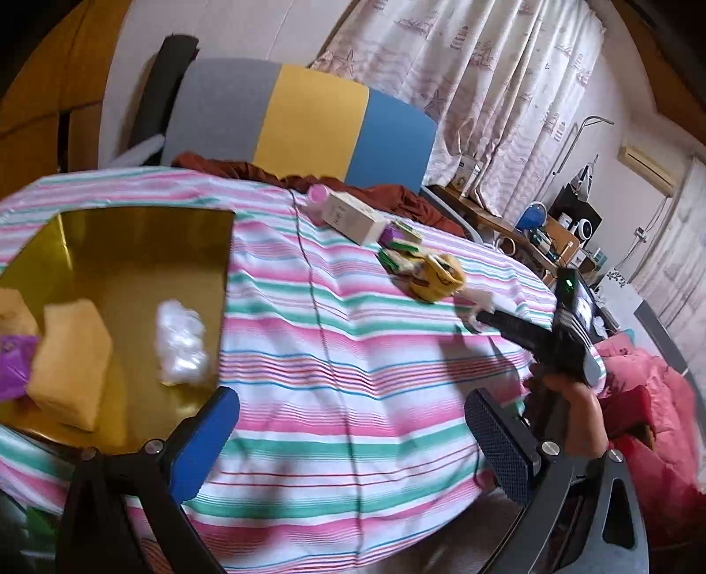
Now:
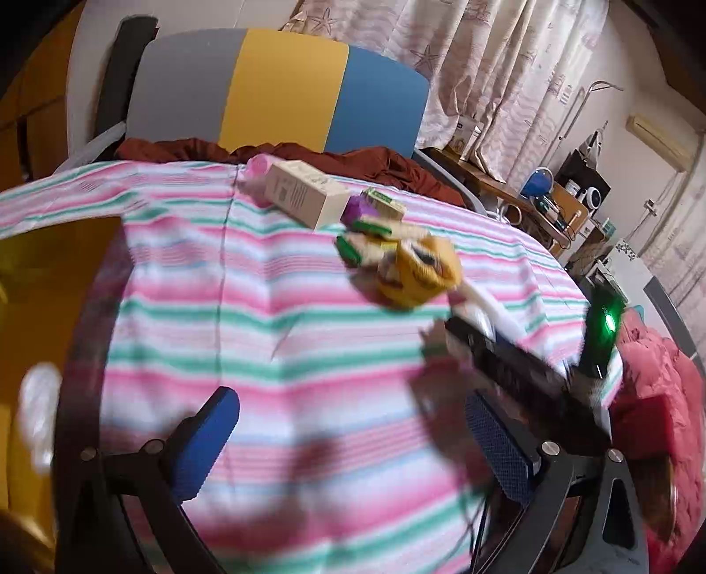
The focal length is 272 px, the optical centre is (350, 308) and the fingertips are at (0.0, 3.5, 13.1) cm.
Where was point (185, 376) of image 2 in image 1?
[297, 324]
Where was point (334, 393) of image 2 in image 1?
[392, 342]
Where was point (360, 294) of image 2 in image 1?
[399, 290]
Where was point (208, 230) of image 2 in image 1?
[286, 236]
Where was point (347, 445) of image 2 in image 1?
[403, 373]
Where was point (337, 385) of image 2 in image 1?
[393, 338]
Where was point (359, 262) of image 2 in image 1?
[397, 269]
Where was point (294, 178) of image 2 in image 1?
[349, 206]
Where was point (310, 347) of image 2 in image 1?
[373, 316]
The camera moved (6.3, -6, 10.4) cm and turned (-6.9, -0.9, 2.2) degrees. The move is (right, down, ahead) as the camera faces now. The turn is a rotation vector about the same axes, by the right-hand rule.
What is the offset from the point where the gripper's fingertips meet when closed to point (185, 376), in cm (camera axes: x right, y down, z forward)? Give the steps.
Match in image 1: (297, 324)
Lens distortion: too large to triangulate
Depth ≈ 15.3 cm
Right of the camera ≈ -11.0 cm
Down from the camera ≈ 4.5 cm
Offset = (right, down, depth) - fingertips = (-11.0, 4.5, 15.3) - (0.0, 3.5, 13.1) = (-11.0, 1.0, 2.2) cm
Between the fingers? no
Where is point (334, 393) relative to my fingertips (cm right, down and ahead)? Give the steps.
Match in image 1: (392, 342)
Lens distortion: small
Without the rotation = (392, 342) rotated by (6.9, 0.9, -2.2) degrees = (397, 307)
Disparity in y = 307 - 393 = -86 px
Pixels from centre = 307 - 308 = -1 px
Depth = (focal length * move down - pixels from centre * move ahead) / disparity = (272 * (-6) - (-1) * 10.4) / (-86) = (-1632 - (-10.4)) / (-86) = -1621.6 / (-86) = 18.9 cm
Right of the camera ≈ -1.2 cm
Down from the camera ≈ 6.0 cm
Offset = (right, down, depth) - fingertips = (-1.2, 6.0, 18.9) - (0.0, 3.5, 13.1) = (-1.2, 2.5, 5.8) cm
Between the fingers? no
